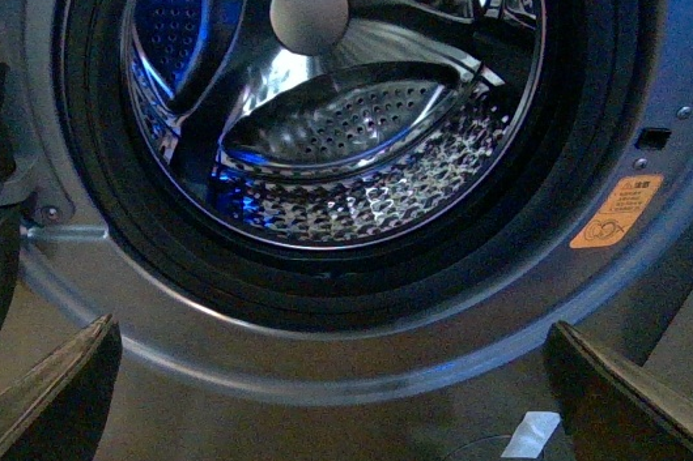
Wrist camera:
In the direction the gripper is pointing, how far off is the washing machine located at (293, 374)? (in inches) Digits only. 10.3
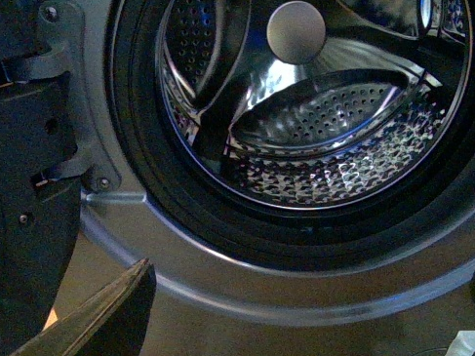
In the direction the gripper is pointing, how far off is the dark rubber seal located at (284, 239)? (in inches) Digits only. 11.5
